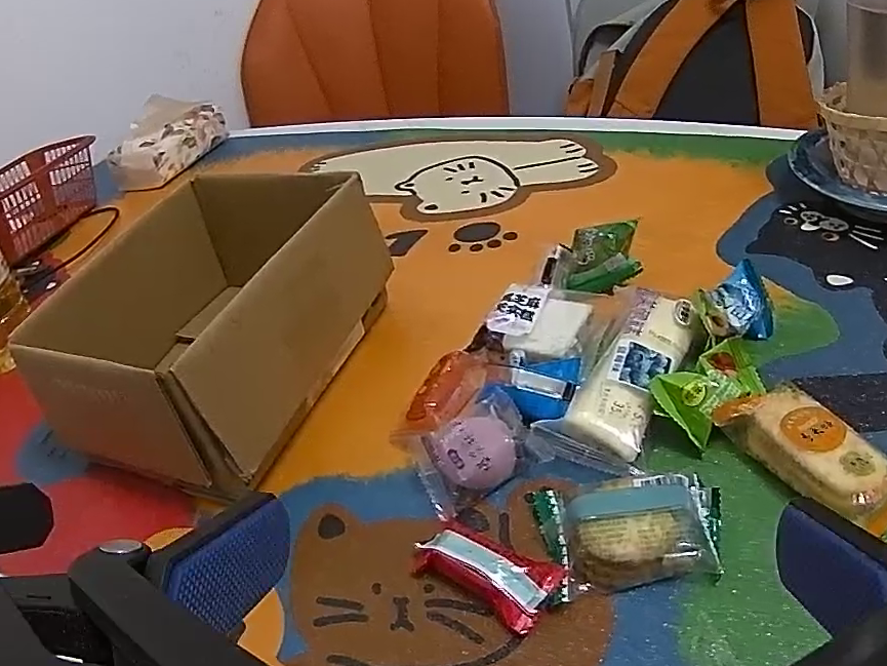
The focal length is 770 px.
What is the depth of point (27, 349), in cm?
37.1
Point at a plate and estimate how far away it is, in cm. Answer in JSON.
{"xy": [865, 198], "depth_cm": 49.6}
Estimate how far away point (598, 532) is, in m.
0.32
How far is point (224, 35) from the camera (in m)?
1.22
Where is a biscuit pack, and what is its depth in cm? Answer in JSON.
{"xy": [631, 544], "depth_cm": 31.2}
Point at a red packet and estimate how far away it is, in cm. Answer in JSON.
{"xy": [492, 570], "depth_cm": 31.6}
